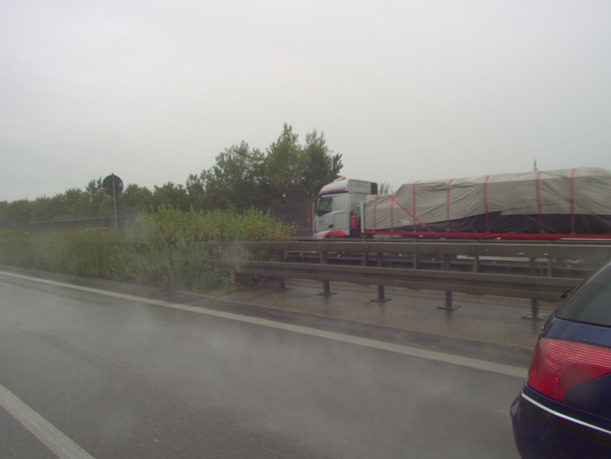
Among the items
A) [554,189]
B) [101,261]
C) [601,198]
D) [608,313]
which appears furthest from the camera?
[101,261]

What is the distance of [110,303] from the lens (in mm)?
13409

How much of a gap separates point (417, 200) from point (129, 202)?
184 feet

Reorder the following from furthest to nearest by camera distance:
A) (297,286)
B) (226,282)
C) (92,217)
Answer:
1. (92,217)
2. (226,282)
3. (297,286)

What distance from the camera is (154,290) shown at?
12.0 m

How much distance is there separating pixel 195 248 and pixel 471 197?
967cm

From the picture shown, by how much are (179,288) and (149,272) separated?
107 cm

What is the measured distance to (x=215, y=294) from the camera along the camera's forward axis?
10.5 m

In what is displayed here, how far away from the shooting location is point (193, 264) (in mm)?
11074

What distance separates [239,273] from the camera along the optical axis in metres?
10.1

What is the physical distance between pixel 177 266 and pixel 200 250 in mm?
683

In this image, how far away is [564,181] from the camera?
524 inches

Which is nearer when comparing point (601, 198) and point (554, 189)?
point (601, 198)

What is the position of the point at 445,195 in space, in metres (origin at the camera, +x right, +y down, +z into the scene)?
(5.17, -1.20, 16.26)

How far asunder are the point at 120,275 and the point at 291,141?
35565 mm

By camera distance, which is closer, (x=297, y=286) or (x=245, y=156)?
(x=297, y=286)

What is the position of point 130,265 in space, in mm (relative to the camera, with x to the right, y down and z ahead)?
(-4902, 969, 12666)

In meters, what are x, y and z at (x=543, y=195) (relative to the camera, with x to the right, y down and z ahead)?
(7.45, -1.05, 13.71)

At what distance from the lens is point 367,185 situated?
18.7m

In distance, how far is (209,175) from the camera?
56.7 meters

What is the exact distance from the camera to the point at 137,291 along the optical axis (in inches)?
480

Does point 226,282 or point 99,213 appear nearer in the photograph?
point 226,282

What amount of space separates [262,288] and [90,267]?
695cm
